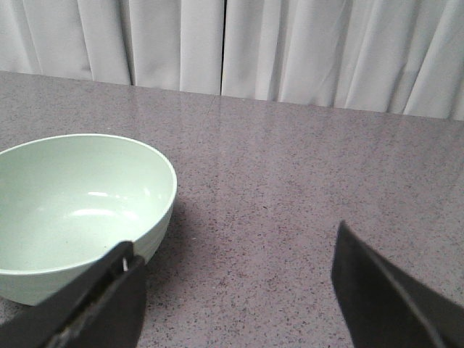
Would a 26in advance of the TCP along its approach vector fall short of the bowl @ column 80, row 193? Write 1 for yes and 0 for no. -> 0
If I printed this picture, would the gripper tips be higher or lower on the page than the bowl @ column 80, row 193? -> Lower
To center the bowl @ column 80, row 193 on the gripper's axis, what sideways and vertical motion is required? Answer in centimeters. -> Left 18.0cm and down 10.7cm
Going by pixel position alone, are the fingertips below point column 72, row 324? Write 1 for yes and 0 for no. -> 0
